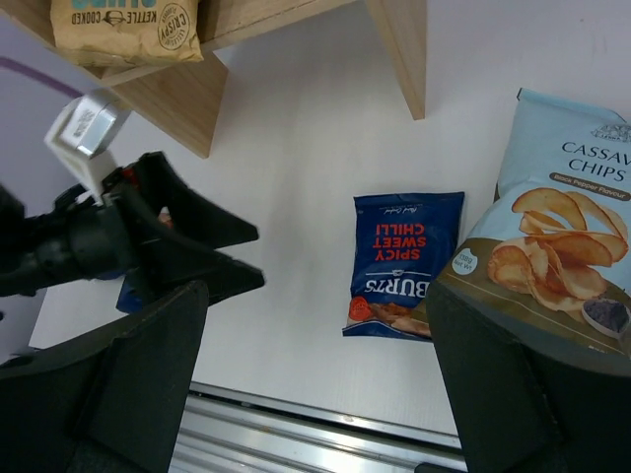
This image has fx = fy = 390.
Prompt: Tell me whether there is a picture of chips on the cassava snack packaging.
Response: Yes, the cassava packaging has a picture of chips on it.

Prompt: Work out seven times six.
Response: Forty-two

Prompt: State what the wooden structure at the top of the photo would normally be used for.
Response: It would normally be used as a shelf or stand for holding things.

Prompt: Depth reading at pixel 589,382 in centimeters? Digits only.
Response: 6.1

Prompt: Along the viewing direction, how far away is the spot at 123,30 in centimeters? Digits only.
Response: 41.9

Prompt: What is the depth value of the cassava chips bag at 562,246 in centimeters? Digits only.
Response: 32.9

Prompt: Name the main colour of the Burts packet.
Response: Dark blue

